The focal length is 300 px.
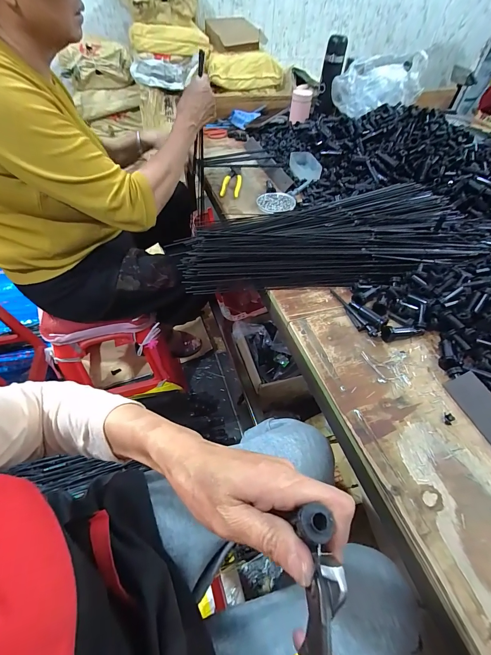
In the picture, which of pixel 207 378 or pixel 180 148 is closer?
pixel 180 148

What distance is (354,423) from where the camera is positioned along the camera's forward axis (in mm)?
369

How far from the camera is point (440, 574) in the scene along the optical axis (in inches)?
11.04

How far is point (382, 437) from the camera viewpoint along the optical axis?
360 millimetres

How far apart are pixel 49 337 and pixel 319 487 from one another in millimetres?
841

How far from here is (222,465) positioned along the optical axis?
20.5 cm

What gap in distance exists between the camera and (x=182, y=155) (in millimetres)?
597

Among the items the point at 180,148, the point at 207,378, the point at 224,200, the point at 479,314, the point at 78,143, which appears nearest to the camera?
the point at 479,314

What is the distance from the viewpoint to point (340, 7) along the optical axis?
195.3cm

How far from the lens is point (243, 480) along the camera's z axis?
7.52 inches

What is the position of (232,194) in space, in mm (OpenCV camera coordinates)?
(-31, -327, 732)

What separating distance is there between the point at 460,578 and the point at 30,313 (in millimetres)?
1604

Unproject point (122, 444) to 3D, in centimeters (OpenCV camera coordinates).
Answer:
(-11.4, 10.8, 27.5)

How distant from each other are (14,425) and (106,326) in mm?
578

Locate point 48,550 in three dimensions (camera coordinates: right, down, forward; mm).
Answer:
(-136, 154, 205)

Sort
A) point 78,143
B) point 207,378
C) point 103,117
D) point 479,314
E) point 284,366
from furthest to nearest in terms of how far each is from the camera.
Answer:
point 103,117 > point 207,378 > point 284,366 > point 78,143 > point 479,314

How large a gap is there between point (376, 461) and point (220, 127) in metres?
1.062

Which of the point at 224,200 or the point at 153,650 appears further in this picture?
the point at 224,200

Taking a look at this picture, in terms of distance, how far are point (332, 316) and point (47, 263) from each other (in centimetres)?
61.6

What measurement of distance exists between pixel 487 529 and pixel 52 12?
0.943 m

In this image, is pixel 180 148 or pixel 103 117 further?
pixel 103 117

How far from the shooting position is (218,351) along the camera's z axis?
1.302 meters

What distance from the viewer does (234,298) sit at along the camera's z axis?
4.309 feet
